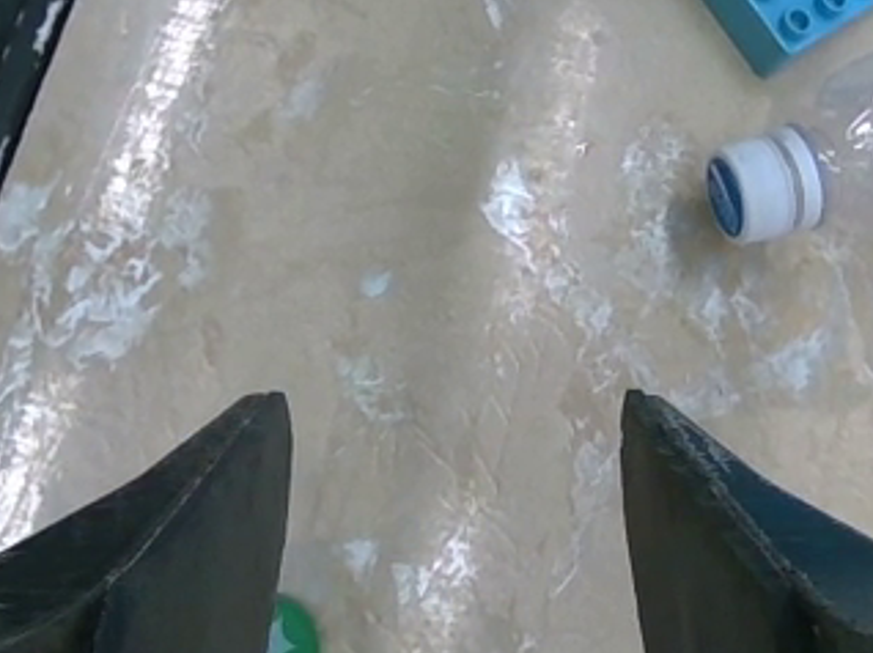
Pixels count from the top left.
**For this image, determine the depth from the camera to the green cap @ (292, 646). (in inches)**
10.8 inches.

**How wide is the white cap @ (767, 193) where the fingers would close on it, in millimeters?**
31 millimeters.

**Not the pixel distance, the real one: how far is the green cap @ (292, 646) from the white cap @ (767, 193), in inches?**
7.0 inches.

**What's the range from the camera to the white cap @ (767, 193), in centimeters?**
30.6 centimeters.

